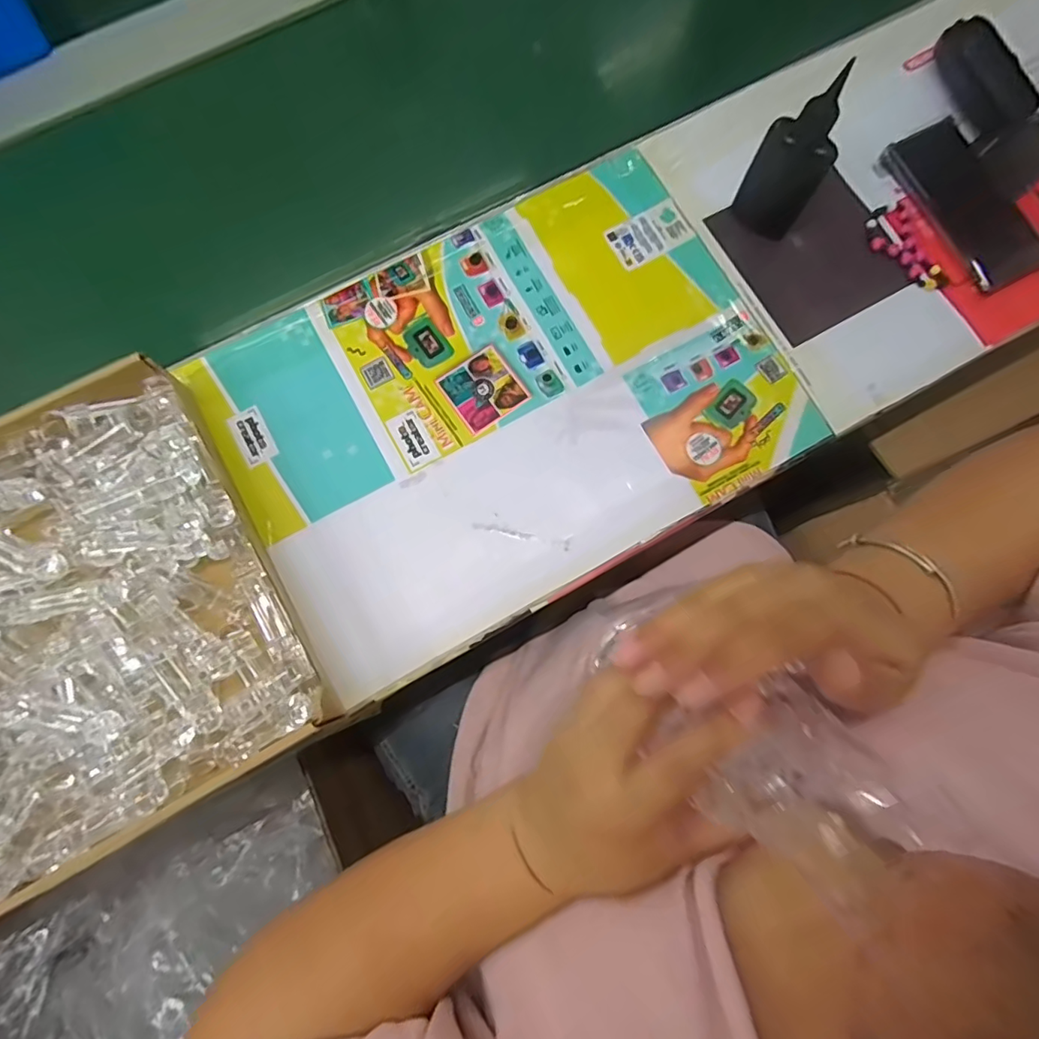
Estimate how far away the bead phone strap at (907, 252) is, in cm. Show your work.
Opposite edges: (882, 207), (927, 290)
Real span ≈ 8.4 cm
Span in the image = √((927 − 882)² + (290 − 207)²) = 94 px
Focal length ≈ 540 px
Depth = focal length × real span ÷ span in the image = 540 × 8.4 ÷ 94 = 48.3 cm
